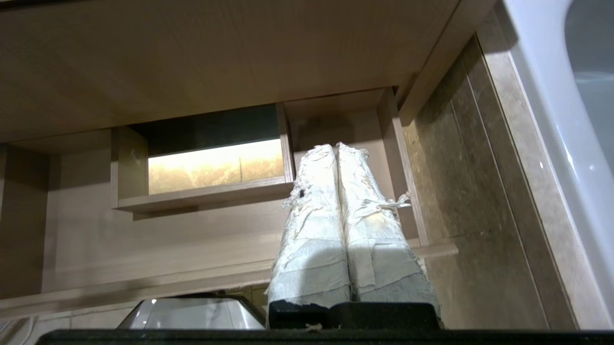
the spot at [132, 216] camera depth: 0.77 m
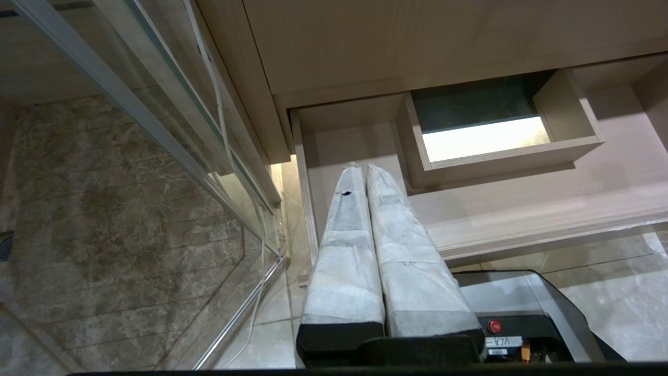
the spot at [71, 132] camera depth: 1.16 m
